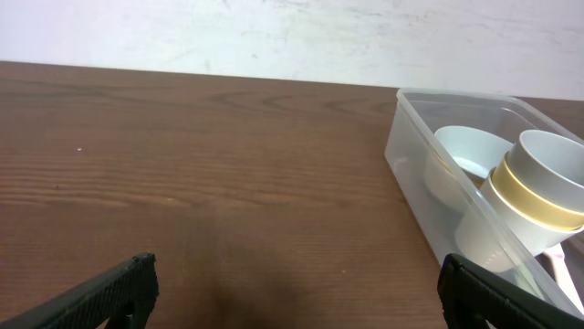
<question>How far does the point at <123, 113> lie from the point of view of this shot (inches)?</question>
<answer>17.2 inches</answer>
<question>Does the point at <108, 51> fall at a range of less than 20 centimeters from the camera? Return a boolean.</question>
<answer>False</answer>
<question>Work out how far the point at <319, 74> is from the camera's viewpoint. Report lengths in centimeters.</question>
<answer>59.3 centimeters</answer>
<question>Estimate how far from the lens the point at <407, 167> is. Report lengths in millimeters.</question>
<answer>359 millimeters</answer>
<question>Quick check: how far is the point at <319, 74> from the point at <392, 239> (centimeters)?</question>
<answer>38.6 centimeters</answer>
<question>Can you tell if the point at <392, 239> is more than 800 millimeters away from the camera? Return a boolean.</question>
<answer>False</answer>
